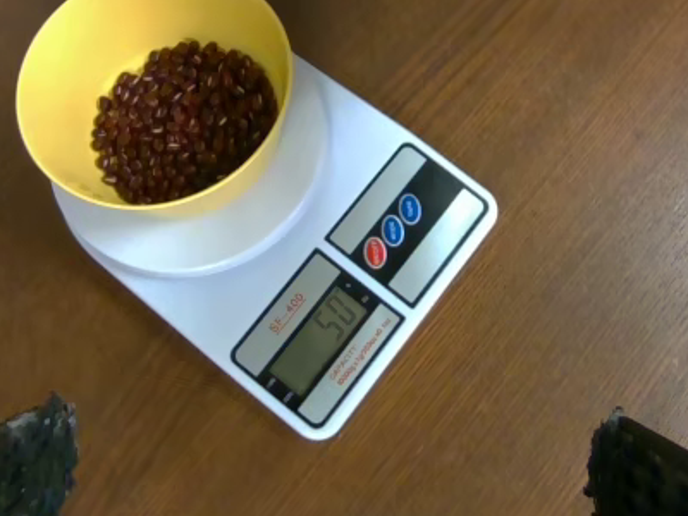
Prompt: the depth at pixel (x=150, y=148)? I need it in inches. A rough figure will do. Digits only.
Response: 10

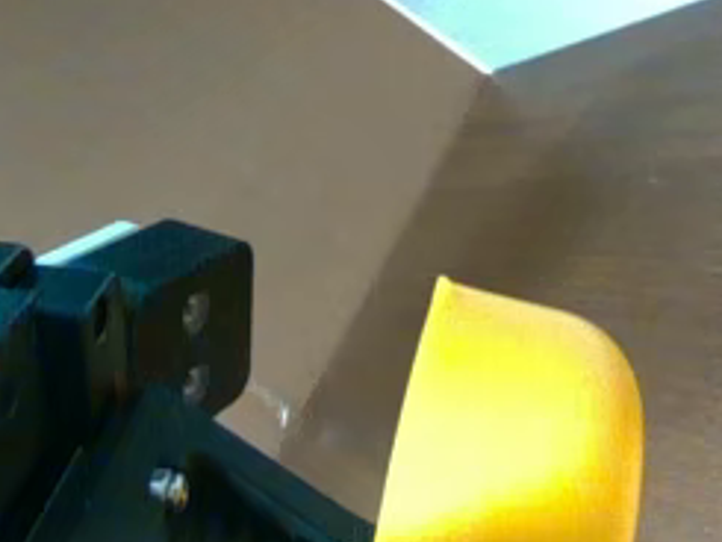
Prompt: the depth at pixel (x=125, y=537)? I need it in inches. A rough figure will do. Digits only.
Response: 5

